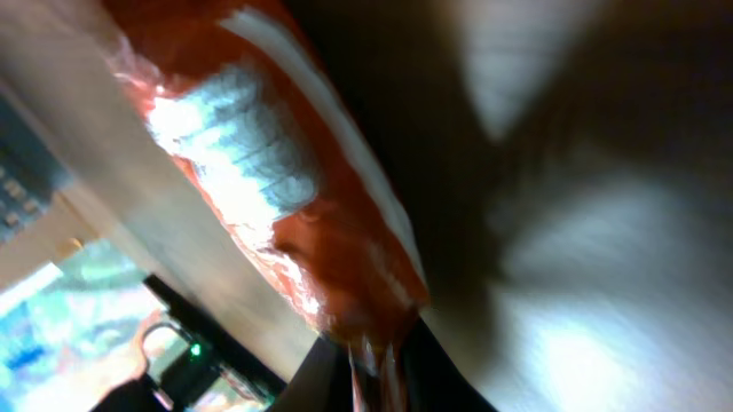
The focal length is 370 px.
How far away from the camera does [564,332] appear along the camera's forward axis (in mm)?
81

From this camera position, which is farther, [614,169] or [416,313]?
[416,313]

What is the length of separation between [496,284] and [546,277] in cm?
1.3

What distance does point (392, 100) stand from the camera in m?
0.070

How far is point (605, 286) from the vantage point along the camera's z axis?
67mm

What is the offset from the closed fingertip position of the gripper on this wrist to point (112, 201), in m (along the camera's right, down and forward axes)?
(-0.249, -0.037, 0.272)

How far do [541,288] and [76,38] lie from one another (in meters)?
0.194

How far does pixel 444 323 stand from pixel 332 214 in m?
0.062

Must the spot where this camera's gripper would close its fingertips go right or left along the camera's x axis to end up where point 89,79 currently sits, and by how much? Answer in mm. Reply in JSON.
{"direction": "left", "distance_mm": 129}

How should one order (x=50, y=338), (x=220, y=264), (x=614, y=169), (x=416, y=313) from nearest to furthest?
(x=614, y=169) < (x=416, y=313) < (x=220, y=264) < (x=50, y=338)

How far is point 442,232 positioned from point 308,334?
16.3cm

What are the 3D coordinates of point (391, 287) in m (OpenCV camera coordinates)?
(0.005, 0.016, 0.072)

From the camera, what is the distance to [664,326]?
64 millimetres

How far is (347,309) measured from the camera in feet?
0.232

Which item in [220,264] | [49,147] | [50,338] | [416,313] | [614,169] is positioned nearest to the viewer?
[614,169]

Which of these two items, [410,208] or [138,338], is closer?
[410,208]

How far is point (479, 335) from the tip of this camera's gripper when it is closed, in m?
0.034

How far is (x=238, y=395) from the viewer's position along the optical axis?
1.632 ft

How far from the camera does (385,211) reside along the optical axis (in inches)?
2.80

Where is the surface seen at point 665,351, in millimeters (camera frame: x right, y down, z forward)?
(56, 27, 67)

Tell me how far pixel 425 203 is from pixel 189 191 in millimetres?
148

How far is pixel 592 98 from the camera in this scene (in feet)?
0.159

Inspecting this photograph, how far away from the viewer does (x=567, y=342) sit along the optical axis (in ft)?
0.271

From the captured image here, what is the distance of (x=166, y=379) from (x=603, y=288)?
557 millimetres

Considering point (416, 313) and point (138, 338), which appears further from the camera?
point (138, 338)

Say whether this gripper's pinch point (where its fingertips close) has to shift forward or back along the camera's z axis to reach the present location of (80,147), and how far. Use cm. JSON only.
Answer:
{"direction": "forward", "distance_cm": 19.9}

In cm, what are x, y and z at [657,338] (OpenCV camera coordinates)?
(5.3, 2.4, 6.6)
